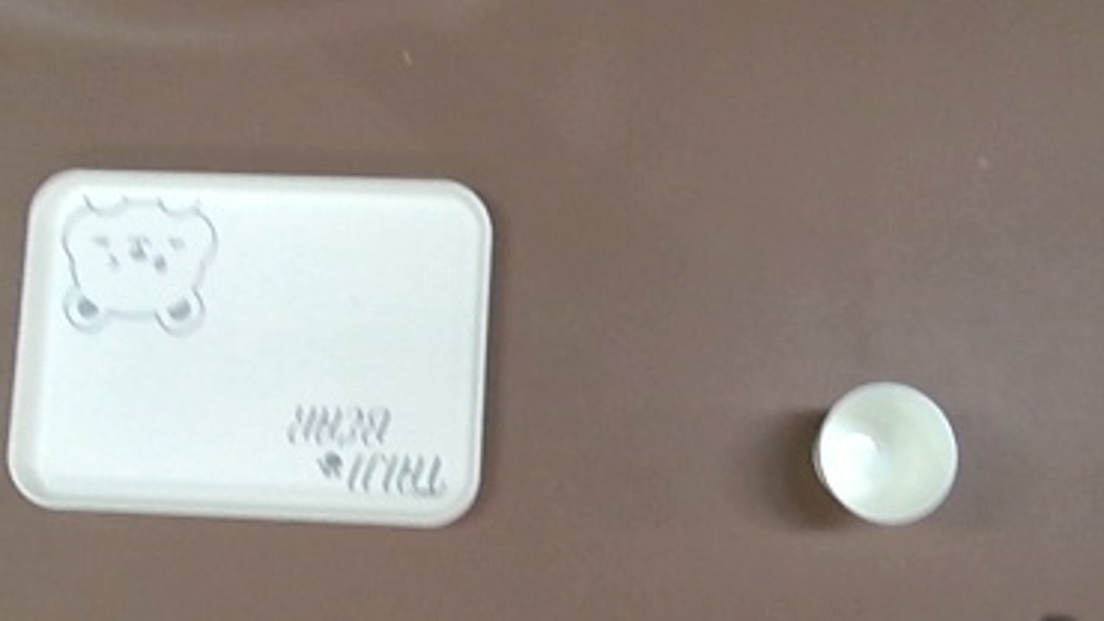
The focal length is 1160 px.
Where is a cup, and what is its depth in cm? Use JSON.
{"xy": [887, 443], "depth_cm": 66.7}
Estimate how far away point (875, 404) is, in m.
0.665
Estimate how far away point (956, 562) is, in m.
0.723
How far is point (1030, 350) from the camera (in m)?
0.734
